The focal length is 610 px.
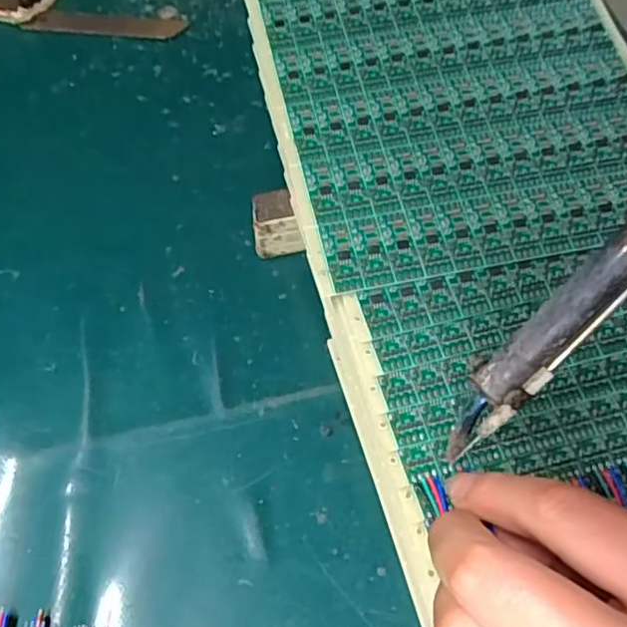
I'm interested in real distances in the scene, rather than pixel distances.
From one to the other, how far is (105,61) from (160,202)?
0.115 meters

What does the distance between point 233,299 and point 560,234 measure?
14.4cm

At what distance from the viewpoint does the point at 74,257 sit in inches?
11.98

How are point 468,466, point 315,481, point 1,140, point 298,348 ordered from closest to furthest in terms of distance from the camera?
point 468,466 → point 315,481 → point 298,348 → point 1,140

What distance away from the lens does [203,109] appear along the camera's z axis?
0.361m

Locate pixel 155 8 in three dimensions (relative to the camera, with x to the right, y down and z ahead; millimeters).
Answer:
(-100, -188, 405)

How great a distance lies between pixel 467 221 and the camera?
25.7cm

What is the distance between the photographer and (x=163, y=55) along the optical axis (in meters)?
0.382

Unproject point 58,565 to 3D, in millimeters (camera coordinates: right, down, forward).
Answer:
(-100, 99, 226)

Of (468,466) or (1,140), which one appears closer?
(468,466)

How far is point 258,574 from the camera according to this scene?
8.94 inches

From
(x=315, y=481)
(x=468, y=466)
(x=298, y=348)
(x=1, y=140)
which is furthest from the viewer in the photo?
(x=1, y=140)

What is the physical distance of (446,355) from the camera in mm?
232

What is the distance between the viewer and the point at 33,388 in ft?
0.871

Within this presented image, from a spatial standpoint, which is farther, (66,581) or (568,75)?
(568,75)

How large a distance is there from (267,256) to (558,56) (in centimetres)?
16.1

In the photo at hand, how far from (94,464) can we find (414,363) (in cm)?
13.7

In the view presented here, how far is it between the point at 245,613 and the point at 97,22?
35.4cm

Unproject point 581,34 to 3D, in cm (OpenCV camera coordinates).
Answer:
(12.4, -12.8, 31.0)

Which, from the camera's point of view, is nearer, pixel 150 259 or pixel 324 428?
pixel 324 428

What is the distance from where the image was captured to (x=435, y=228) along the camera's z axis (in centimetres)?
25.4

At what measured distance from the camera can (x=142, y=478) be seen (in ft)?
0.801

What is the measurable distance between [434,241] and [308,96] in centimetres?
9.2
